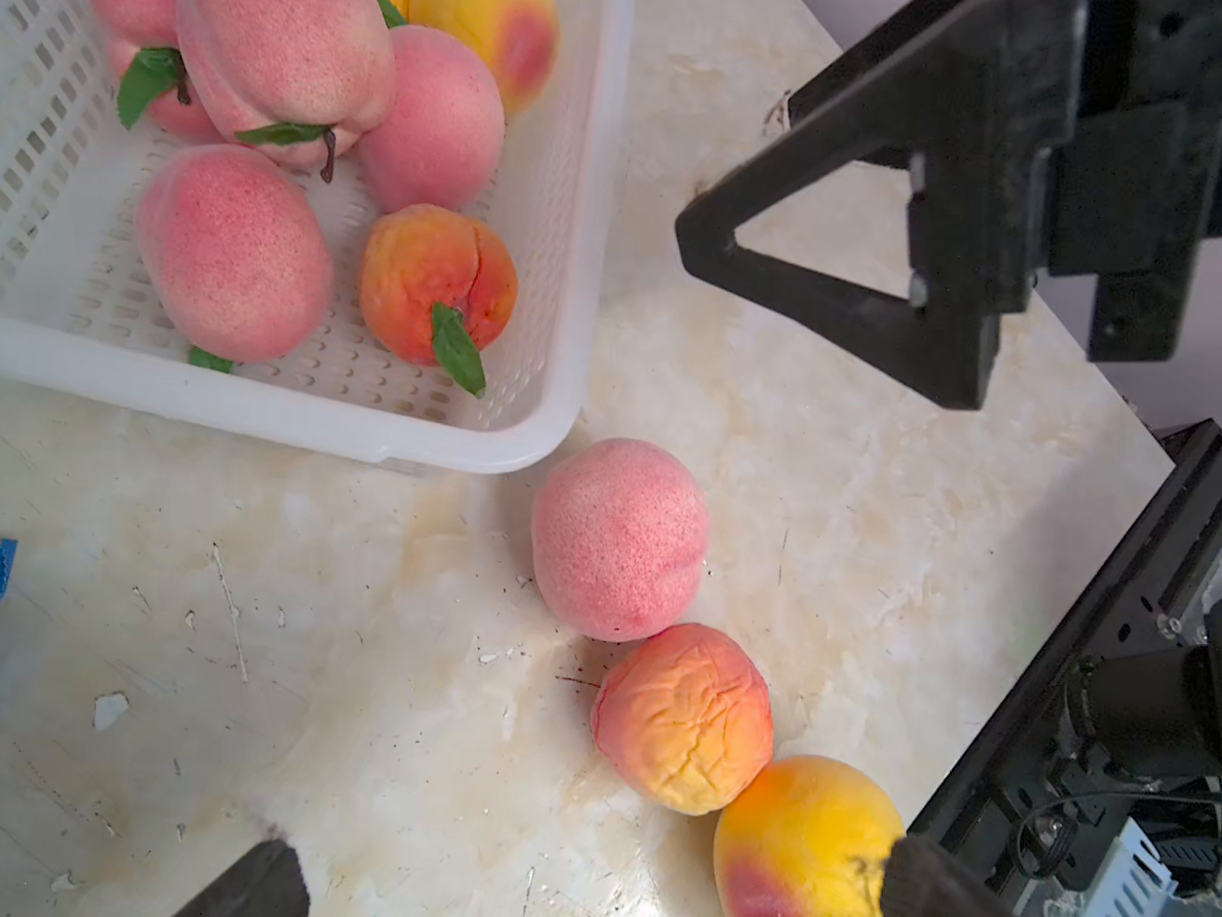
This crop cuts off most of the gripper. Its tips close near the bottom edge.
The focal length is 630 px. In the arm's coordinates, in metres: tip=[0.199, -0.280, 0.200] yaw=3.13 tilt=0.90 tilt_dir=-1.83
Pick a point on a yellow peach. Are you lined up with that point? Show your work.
Yellow peach: at (798, 874)
Spot straight below the gripper: (453, 833)
Error right in the image ≈ 0.120 m
Error up in the image ≈ -0.013 m
Image right, in the arm's axes = (cos(yaw), sin(yaw)) = (cos(3.13), sin(3.13)) = (-1.000, 0.012)
Image up, in the arm's axes = (-sin(yaw), cos(yaw)) = (-0.012, -1.000)
Move = error right × image right + error up × image up = 0.120 × (-1.000, 0.012) + (-0.013) × (-0.012, -1.000) = (-0.120, 0.014) m
Target = tip + move = (0.199, -0.280) + (-0.120, 0.014) = (0.079, -0.266) m
Length of the move = √((-0.120)² + 0.014²) = 0.121 m
Lined up (within 0.02 m)? 0.121 ≥ 0.02, so no
